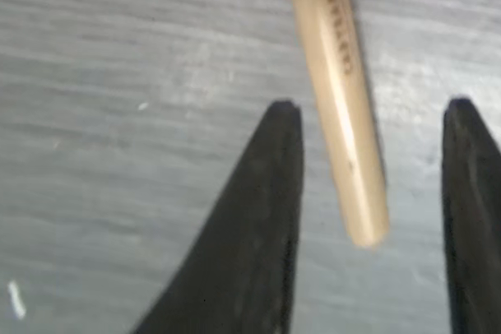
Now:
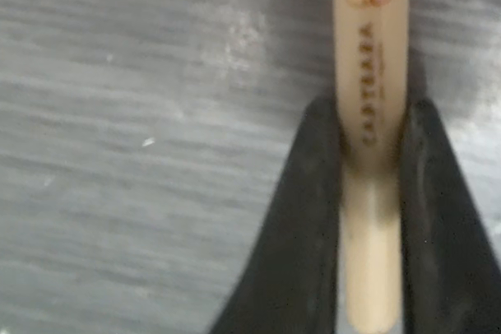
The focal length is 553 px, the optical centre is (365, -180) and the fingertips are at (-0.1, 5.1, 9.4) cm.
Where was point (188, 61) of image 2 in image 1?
[177, 35]
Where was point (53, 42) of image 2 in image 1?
[65, 23]
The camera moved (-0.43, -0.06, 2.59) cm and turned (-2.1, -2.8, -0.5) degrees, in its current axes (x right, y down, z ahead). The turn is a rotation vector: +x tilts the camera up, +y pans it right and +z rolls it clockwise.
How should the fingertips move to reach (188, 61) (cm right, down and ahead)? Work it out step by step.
Same point in image 1: (177, 35)
Lens distortion: small
Without the rotation = (177, 35) rotated by (2.1, 2.8, 0.5) degrees = (207, 7)
Disparity in y = 7 − 61 = -54 px
Pixels from centre = 7 − (-180) = 187 px
Depth = (focal length × move down − pixels from centre × move ahead) ÷ disparity = (553 × (-0.06) − 187 × 2.59) ÷ (-54) = (-33.18 − 484.33) ÷ (-54) = -517.51 ÷ (-54) = 9.6 cm
Right of the camera ≈ -3.1 cm
Down from the camera ≈ 3.9 cm
From the fingertips = (right, down, depth) − fingertips = (-3.1, 3.9, 9.6) − (-0.1, 5.1, 9.4) = (-3.0, -1.2, 0.2) cm
Is that point where the fingertips would close? maybe
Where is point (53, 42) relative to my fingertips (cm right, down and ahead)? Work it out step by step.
Same point in image 1: (65, 23)
Lens distortion: small
Without the rotation = (65, 23) rotated by (2.1, 2.8, 0.5) degrees = (101, -7)
Disparity in y = -7 − 42 = -49 px
Pixels from centre = -7 − (-180) = 173 px
Depth = (focal length × move down − pixels from centre × move ahead) ÷ disparity = (553 × (-0.06) − 173 × 2.59) ÷ (-49) = (-33.18 − 448.07) ÷ (-49) = -481.25 ÷ (-49) = 9.8 cm
Right of the camera ≈ -5.6 cm
Down from the camera ≈ 3.7 cm
From the fingertips = (right, down, depth) − fingertips = (-5.6, 3.7, 9.8) − (-0.1, 5.1, 9.4) = (-5.5, -1.4, 0.4) cm
Is that point where the fingertips would close? no
